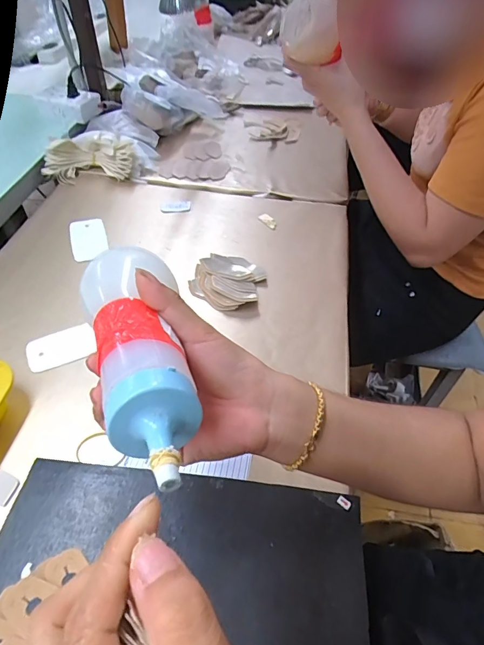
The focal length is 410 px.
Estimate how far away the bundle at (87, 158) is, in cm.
74.9
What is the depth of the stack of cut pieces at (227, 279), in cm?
58.0
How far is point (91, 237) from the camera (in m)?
0.640
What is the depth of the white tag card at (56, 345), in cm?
49.5
